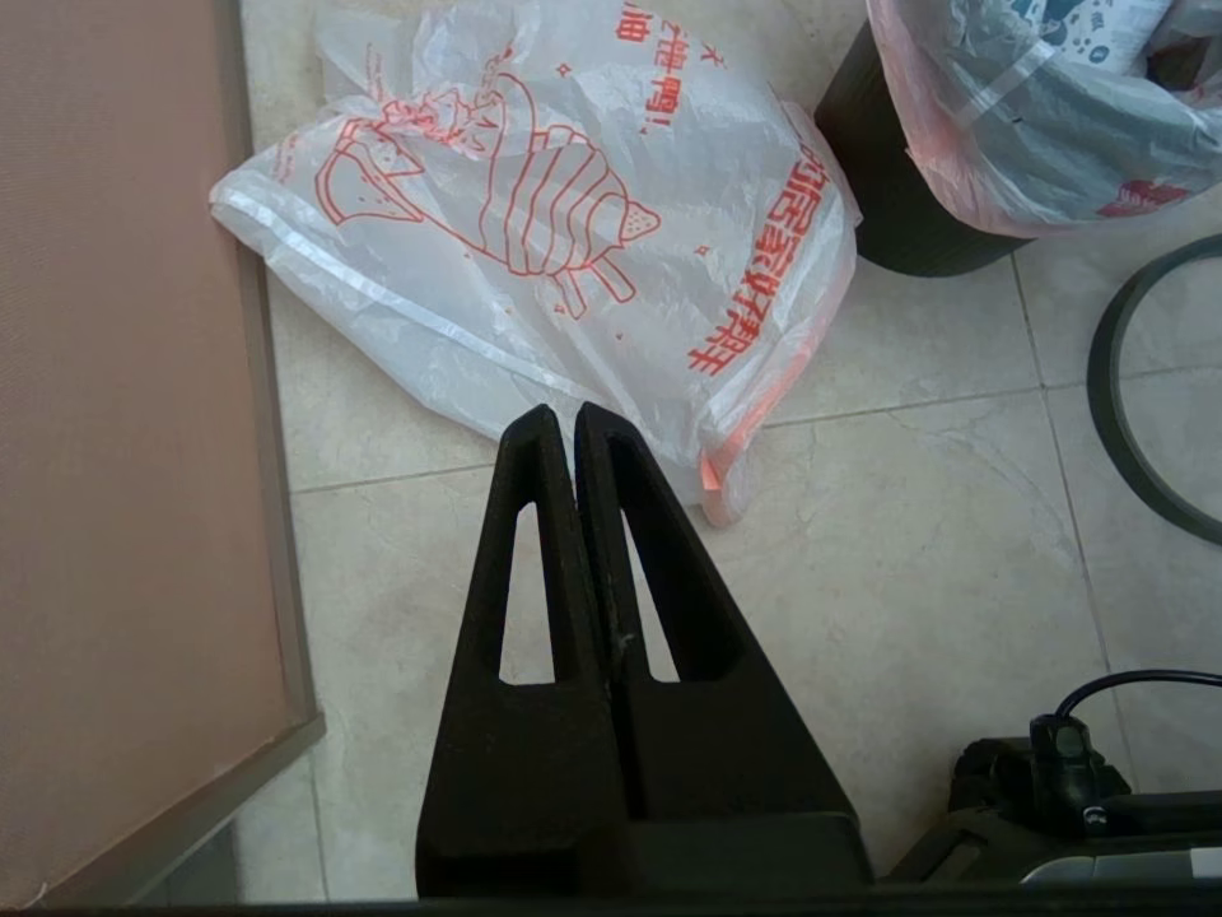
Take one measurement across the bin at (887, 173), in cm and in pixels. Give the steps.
Physical size ~ 18.0 cm
Opposite edges: (827, 91), (962, 274)
Size in the image = sqrt((962 - 827)**2 + (274 - 91)**2) = 227 px
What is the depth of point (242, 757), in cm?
51.6
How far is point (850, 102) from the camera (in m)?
0.58
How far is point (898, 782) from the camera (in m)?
0.64
